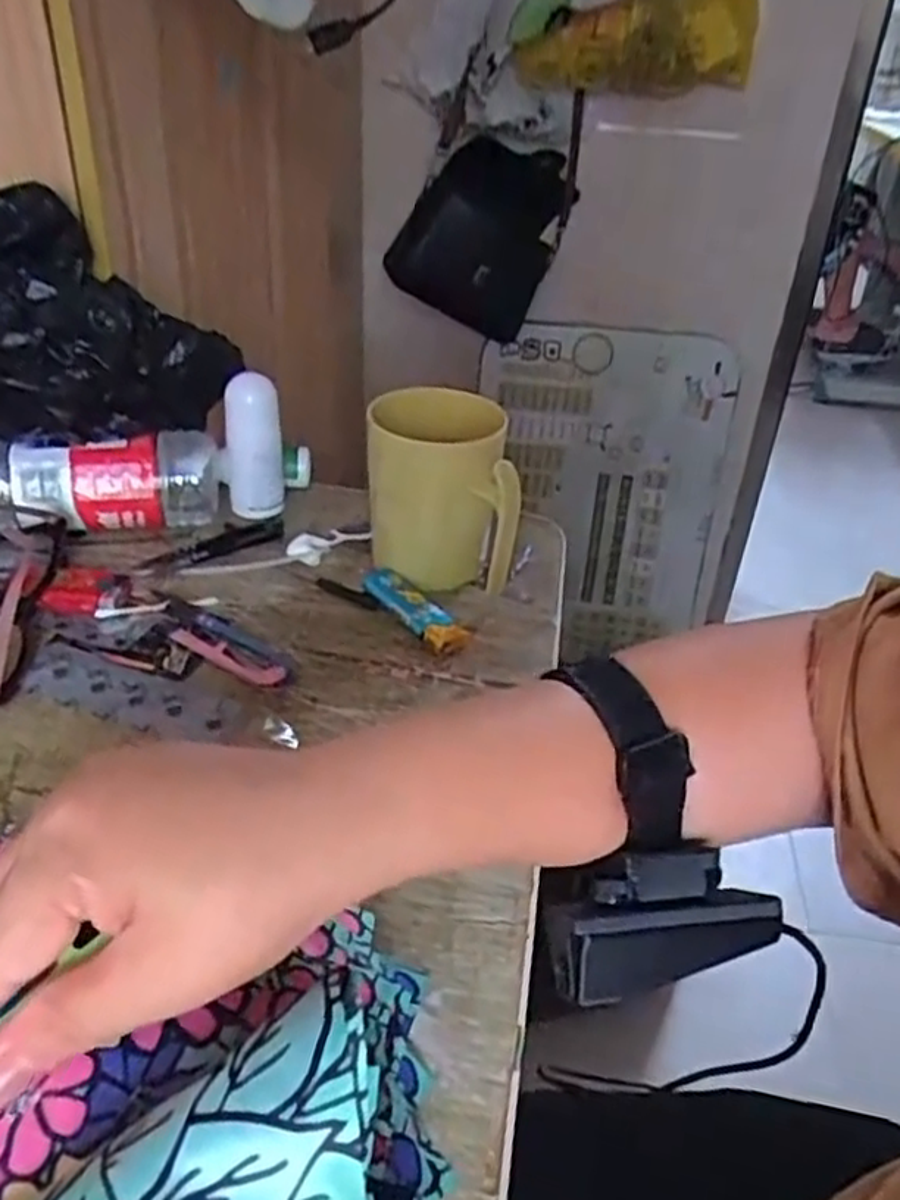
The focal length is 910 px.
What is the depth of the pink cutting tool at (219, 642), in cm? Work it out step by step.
Edge pixels: (164, 612), (289, 679)
Real size across the line of sight ≈ 8.0 cm
Apparent size = √((289 - 164)² + (679 - 612)²) = 142 px
Distance = focal length × real size / apparent size = 910 × 8.0 / 142 = 51.3 cm
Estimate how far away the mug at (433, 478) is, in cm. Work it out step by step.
Edge pixels: (442, 388), (442, 592)
Real size across the line of sight ≈ 12.7 cm
Apparent size = 592 - 388 = 204 px
Distance = focal length × real size / apparent size = 910 × 12.7 / 204 = 56.7 cm
